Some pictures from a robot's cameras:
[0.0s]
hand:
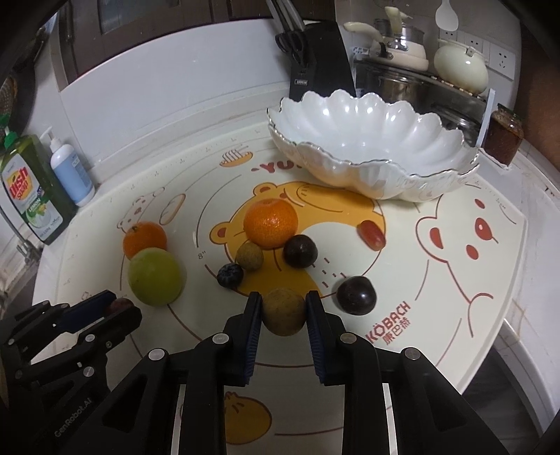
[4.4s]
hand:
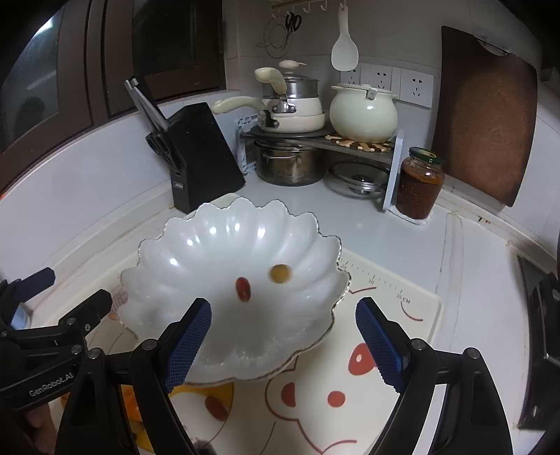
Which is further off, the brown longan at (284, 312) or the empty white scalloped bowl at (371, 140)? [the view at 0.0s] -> empty white scalloped bowl
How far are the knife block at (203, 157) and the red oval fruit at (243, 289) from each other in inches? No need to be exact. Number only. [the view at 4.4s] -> 11
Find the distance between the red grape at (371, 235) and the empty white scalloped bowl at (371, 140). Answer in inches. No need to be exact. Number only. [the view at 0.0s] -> 8
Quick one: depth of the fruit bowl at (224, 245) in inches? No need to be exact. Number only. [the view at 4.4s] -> 14
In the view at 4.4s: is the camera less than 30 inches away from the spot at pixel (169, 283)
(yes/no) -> yes
